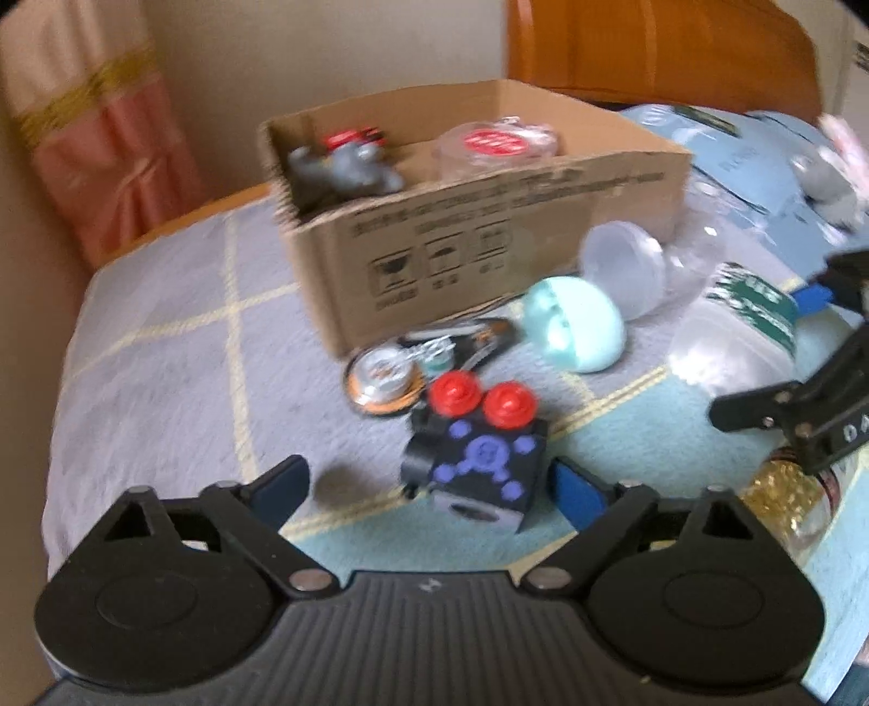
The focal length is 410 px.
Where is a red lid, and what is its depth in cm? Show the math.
Pixel: (508, 405)
Endpoints: (483, 405), (537, 405)
Span in the image = 537 - 483 = 54 px
Physical span ~ 1.9 cm
Depth = focal length * physical span / span in the image = 410 * 1.9 / 54 = 14.4 cm
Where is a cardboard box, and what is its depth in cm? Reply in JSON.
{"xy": [378, 268], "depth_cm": 16.6}
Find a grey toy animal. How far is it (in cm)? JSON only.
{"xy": [354, 170], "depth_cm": 24.6}
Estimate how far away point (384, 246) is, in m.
0.160
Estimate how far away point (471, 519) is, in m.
0.142
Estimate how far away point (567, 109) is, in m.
0.285
